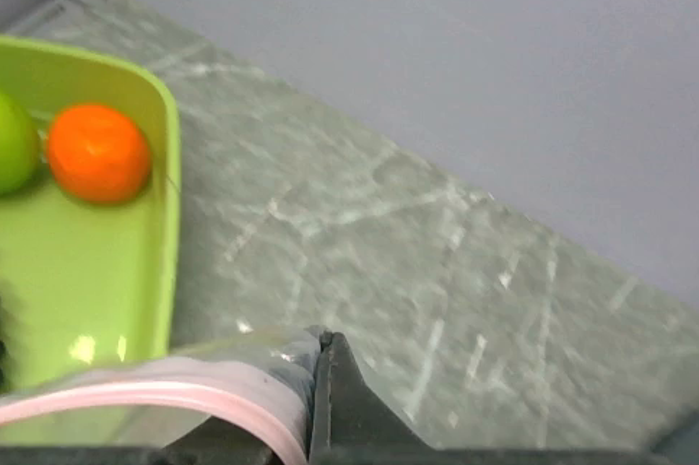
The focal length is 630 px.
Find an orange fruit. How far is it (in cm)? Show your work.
Pixel: (96, 140)
Endpoints: (48, 153), (149, 153)
Apparent size = 149 - 48 = 101 px
Actual size ≈ 7.6 cm
Depth = focal length * actual size / apparent size = 630 * 7.6 / 101 = 47.4 cm
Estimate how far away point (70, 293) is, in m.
0.469
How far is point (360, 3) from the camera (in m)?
0.561
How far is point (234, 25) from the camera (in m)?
0.640
